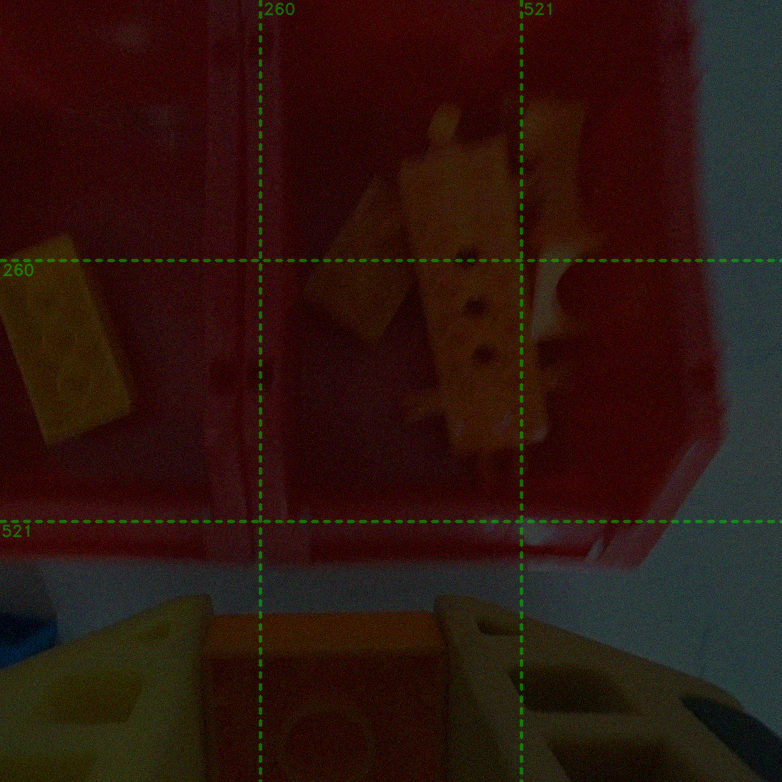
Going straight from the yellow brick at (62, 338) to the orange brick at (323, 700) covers 18.0 cm.
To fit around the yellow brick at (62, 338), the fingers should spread 3.5 cm.
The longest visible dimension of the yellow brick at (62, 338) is 6.8 cm.
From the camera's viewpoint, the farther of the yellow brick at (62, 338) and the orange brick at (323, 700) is the yellow brick.
